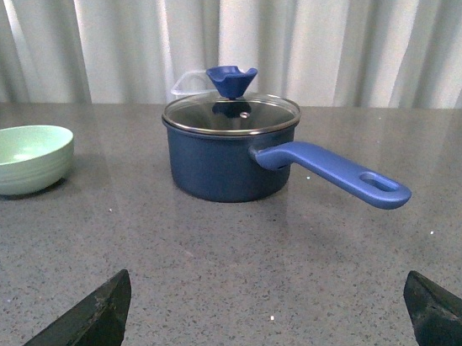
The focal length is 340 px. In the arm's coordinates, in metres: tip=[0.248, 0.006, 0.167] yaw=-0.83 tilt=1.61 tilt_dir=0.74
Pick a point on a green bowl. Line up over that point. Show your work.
Green bowl: at (37, 167)
Spot straight below the gripper: below the image
Offset right in the image ≈ -0.235 m
Offset up in the image ≈ 0.278 m
Image right, in the arm's axes = (cos(yaw), sin(yaw)) = (cos(-0.83), sin(-0.83)) = (0.675, -0.738)
Image up, in the arm's axes = (-sin(yaw), cos(yaw)) = (0.738, 0.675)
Move = offset right · image right + offset up · image up = -0.235 · (0.675, -0.738) + 0.278 · (0.738, 0.675) = (0.047, 0.361) m
Target = tip + move = (0.248, 0.006) + (0.047, 0.361) = (0.295, 0.367) m
Distance to move = √(0.047² + 0.361²) = 0.364 m
Lined up already (within 0.02 m)? 0.364 ≥ 0.02, so no
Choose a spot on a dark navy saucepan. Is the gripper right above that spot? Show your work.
Dark navy saucepan: at (234, 150)
Spot straight below the gripper: below the image
Offset right in the image ≈ -0.009 m
Offset up in the image ≈ 0.264 m
Image right, in the arm's axes = (cos(yaw), sin(yaw)) = (cos(-0.83), sin(-0.83)) = (0.675, -0.738)
Image up, in the arm's axes = (-sin(yaw), cos(yaw)) = (0.738, 0.675)
Move = offset right · image right + offset up · image up = -0.009 · (0.675, -0.738) + 0.264 · (0.738, 0.675) = (0.189, 0.185) m
Target = tip + move = (0.248, 0.006) + (0.189, 0.185) = (0.437, 0.191) m
Distance to move = √(0.189² + 0.185²) = 0.264 m
Lined up (within 0.02 m)? 0.264 ≥ 0.02, so no
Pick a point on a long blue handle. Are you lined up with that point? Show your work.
Long blue handle: at (363, 183)
Spot straight below the gripper: below the image
Offset right in the image ≈ 0.083 m
Offset up in the image ≈ 0.138 m
Image right, in the arm's axes = (cos(yaw), sin(yaw)) = (cos(-0.83), sin(-0.83)) = (0.675, -0.738)
Image up, in the arm's axes = (-sin(yaw), cos(yaw)) = (0.738, 0.675)
Move = offset right · image right + offset up · image up = 0.083 · (0.675, -0.738) + 0.138 · (0.738, 0.675) = (0.158, 0.032) m
Target = tip + move = (0.248, 0.006) + (0.158, 0.032) = (0.406, 0.038) m
Distance to move = √(0.158² + 0.032²) = 0.161 m
Lined up (within 0.02 m)? 0.161 ≥ 0.02, so no
